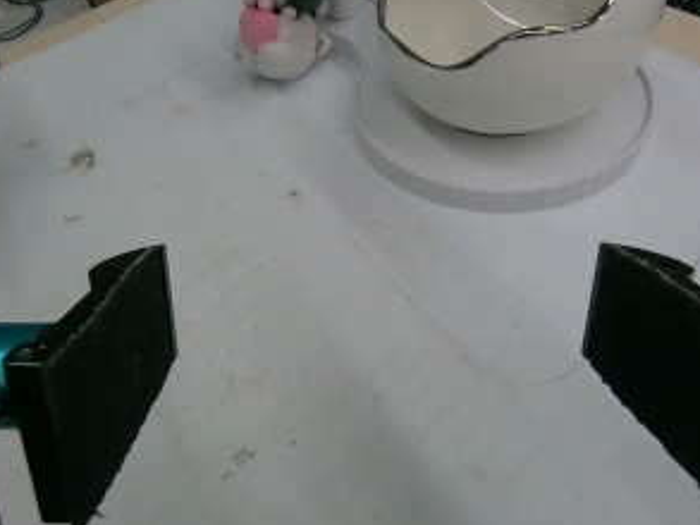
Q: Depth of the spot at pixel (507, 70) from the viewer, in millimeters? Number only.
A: 221
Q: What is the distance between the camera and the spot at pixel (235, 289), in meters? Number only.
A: 0.257
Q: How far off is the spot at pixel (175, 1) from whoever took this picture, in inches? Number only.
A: 18.2
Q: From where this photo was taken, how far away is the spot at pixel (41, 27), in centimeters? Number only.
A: 166.5
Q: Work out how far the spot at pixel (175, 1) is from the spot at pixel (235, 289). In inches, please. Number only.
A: 13.4
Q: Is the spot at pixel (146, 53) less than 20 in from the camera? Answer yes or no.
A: Yes
